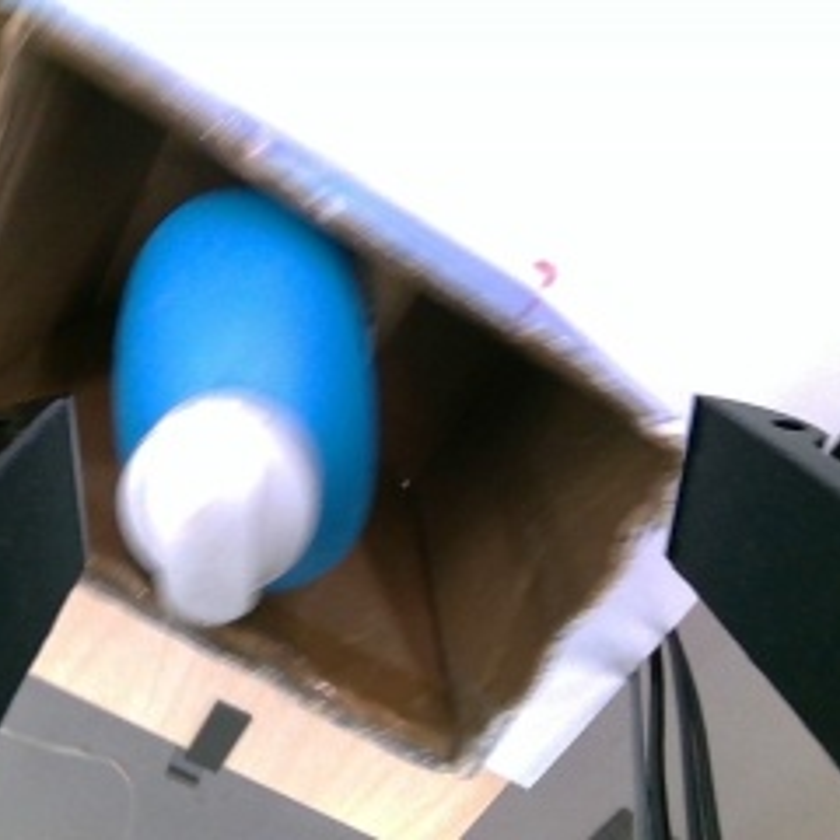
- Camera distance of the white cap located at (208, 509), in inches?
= 4.6
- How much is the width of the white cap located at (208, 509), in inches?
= 1.3
